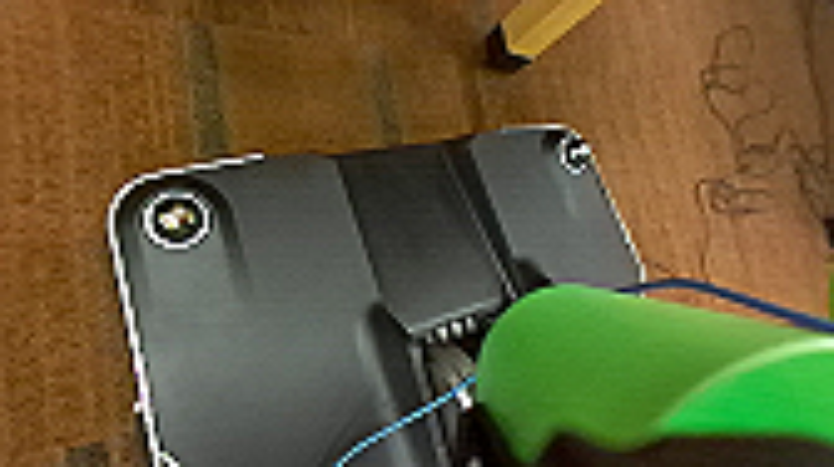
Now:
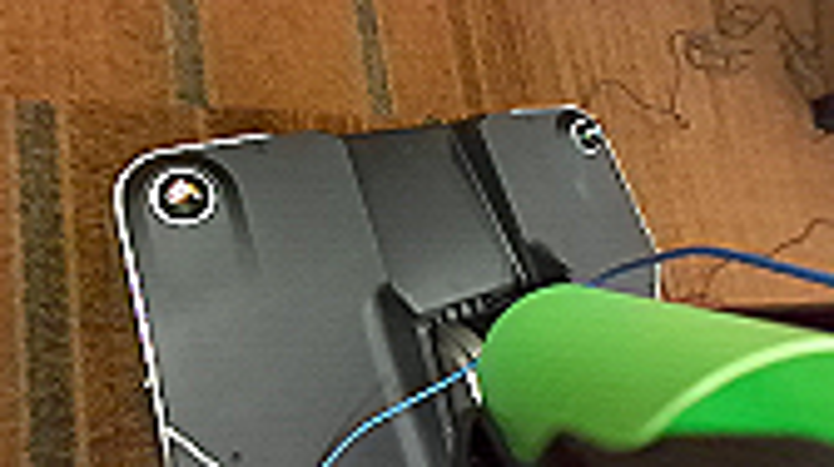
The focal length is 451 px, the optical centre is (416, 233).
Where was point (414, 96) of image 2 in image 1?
hidden
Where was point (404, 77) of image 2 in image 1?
hidden
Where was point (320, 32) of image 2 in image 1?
hidden
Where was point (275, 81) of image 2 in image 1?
hidden
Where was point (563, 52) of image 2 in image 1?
hidden
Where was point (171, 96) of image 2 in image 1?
hidden
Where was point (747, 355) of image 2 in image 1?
on the gripper
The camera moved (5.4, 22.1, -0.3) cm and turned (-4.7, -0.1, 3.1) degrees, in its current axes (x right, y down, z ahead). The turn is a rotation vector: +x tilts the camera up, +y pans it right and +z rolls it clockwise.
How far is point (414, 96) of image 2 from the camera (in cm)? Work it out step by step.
Same point in image 1: hidden, so can't triangulate
Depth by eye ~ 89.6 cm
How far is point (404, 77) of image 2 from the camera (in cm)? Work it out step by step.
Same point in image 1: hidden, so can't triangulate
Depth by eye ~ 89.4 cm
